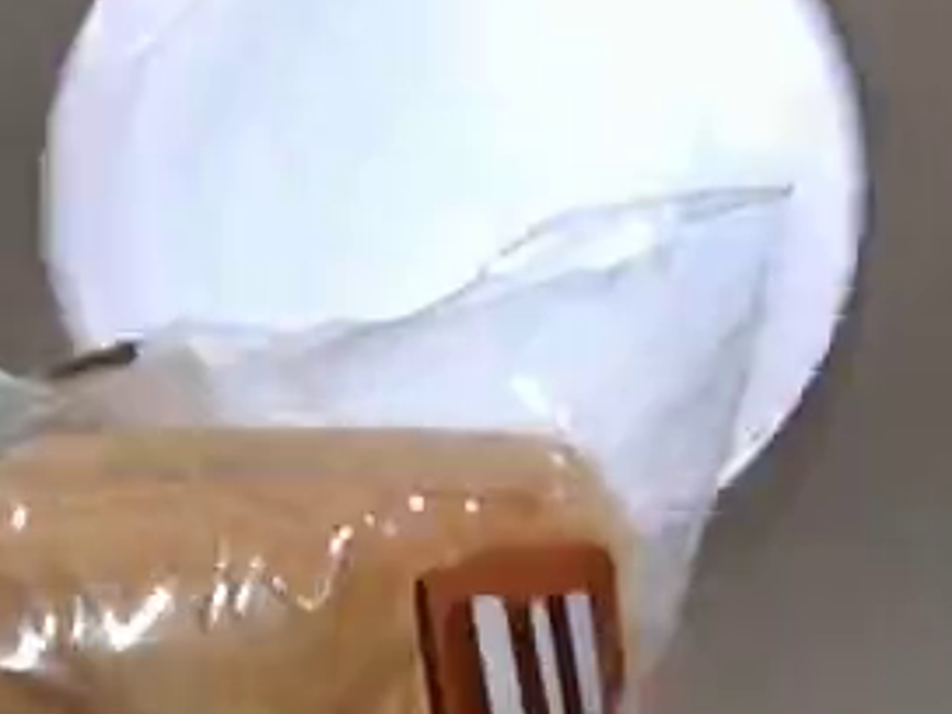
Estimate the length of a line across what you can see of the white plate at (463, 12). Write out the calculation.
Real size ≈ 18.3 cm
Opposite edges: (85, 24), (861, 173)
Size in pixels = √((861 - 85)² + (173 - 24)²) = 790 px
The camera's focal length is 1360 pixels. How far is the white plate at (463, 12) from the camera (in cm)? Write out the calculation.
Depth = focal length · real size / size in pixels = 1360 · 18.3 / 790 = 31.5 cm
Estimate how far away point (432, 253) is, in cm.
32.2
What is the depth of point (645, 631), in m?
0.318
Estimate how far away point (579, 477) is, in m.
0.132
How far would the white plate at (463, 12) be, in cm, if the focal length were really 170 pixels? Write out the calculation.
Depth = focal length · real size / size in pixels = 170 · 18.3 / 790 = 3.9 cm
